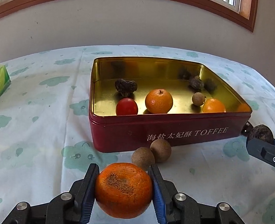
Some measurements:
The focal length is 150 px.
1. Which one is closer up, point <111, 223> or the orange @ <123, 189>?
The orange @ <123, 189>
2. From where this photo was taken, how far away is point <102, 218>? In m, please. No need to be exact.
0.11 m
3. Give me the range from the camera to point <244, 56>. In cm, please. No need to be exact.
77 cm
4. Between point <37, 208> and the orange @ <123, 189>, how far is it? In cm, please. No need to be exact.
5 cm
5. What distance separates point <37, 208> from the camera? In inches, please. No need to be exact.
2 in
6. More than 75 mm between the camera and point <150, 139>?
Yes
